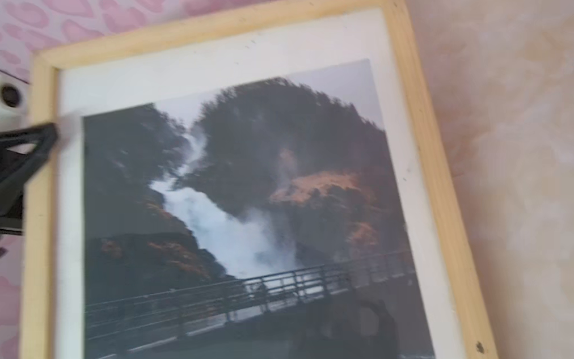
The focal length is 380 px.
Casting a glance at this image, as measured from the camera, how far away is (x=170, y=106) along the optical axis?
0.339 meters

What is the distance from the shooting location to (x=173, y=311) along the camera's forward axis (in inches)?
11.71

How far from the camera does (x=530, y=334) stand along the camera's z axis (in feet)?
0.887

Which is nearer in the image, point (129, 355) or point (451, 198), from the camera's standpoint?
point (451, 198)

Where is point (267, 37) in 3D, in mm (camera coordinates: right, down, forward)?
(-16, -117, 338)

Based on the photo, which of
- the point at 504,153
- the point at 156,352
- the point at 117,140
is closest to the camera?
the point at 156,352

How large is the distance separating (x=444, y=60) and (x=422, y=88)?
11.0 centimetres

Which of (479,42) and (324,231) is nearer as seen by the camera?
(324,231)

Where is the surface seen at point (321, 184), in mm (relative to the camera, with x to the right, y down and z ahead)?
(29, 4, 298)

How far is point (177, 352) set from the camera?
11.40 inches

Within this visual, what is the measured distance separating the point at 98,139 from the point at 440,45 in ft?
1.120

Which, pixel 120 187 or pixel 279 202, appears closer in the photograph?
pixel 279 202

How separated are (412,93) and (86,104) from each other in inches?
11.13

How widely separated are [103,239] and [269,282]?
14.1cm

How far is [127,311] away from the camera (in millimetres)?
304

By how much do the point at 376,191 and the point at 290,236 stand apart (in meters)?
0.074

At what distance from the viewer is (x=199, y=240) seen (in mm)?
306

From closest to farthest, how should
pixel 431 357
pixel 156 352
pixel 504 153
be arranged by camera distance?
1. pixel 431 357
2. pixel 156 352
3. pixel 504 153

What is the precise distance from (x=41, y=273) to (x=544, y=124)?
1.392ft

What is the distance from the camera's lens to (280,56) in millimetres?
331

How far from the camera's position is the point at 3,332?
749 mm

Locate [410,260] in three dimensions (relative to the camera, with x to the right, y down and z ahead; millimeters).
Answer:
(91, 56, 273)

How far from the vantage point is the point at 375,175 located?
0.959 ft
